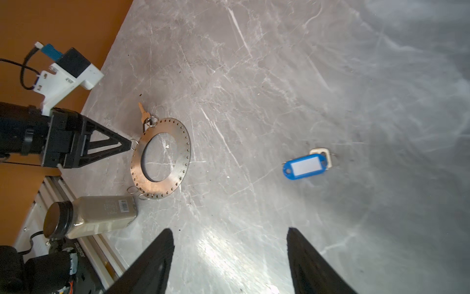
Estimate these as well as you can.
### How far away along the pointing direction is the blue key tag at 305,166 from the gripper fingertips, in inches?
3.8 in

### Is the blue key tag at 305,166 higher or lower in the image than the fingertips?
higher

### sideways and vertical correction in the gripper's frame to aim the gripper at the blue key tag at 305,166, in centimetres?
right by 9.0 cm / down by 2.3 cm

